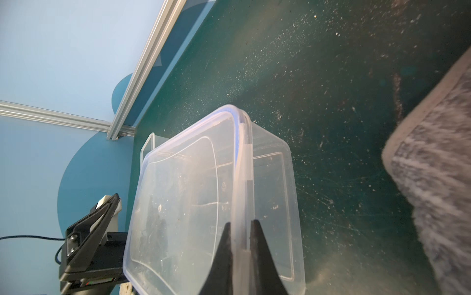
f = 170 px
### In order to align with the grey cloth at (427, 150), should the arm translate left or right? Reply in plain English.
Right, judging by the image.

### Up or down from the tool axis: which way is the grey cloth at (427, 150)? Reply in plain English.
It's up in the gripper's frame.

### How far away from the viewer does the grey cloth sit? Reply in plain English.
Depth: 9.5 cm.

